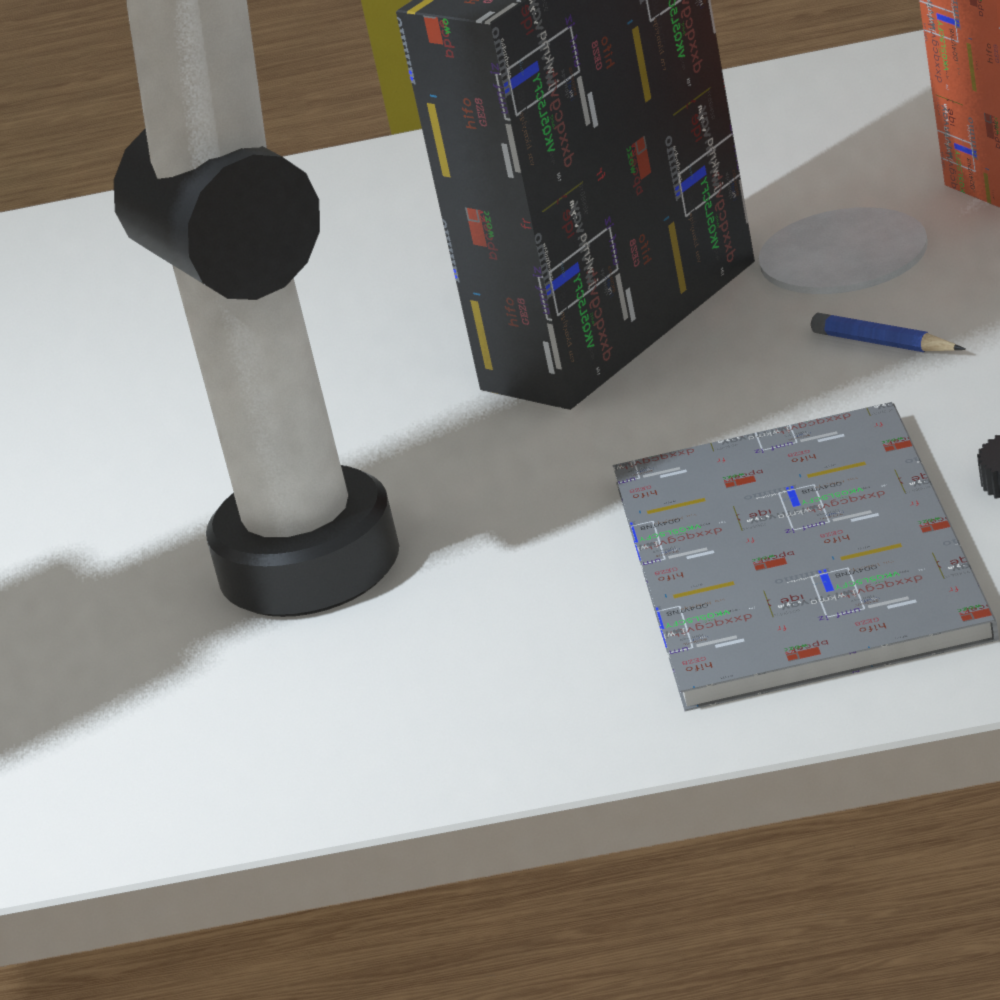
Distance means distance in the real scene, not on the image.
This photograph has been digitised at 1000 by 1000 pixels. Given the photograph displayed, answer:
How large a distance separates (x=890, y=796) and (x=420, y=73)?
448mm

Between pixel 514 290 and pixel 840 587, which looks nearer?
pixel 840 587

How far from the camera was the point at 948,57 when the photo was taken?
1.757m

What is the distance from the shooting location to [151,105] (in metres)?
1.457

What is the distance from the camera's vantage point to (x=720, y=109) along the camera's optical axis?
5.666 ft

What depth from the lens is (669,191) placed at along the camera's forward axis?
5.598 feet

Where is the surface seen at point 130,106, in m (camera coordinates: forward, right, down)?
(3.992, -0.443, -0.472)

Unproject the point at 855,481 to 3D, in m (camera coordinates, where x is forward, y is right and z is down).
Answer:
(1.545, 0.165, -0.009)

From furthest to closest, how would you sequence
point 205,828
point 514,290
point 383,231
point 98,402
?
point 383,231 → point 98,402 → point 514,290 → point 205,828

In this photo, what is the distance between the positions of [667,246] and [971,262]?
0.160 m

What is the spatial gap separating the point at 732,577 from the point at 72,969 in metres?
1.179

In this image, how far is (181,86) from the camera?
144.3 cm

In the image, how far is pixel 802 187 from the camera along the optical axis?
72.62 inches

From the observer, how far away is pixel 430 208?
191.4cm

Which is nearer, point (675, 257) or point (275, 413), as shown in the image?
point (275, 413)

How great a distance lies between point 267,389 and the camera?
1.515 m

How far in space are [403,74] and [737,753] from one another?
56.52 inches
